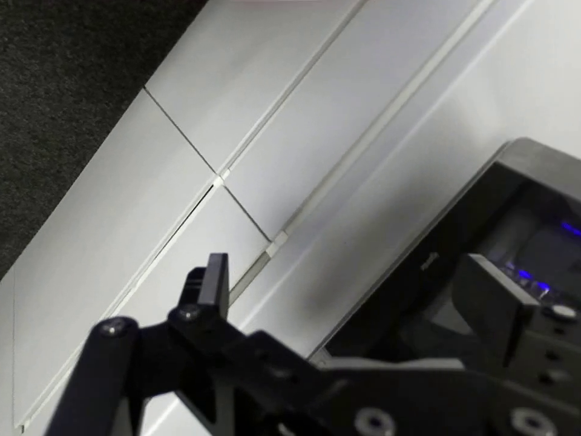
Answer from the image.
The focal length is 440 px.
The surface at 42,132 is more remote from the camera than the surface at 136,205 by 22.3 centimetres.
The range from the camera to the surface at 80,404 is 8.1 centimetres.
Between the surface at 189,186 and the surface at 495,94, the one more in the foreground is the surface at 495,94.
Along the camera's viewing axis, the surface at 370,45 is 57.3 centimetres out.
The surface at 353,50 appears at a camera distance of 58.8 centimetres.
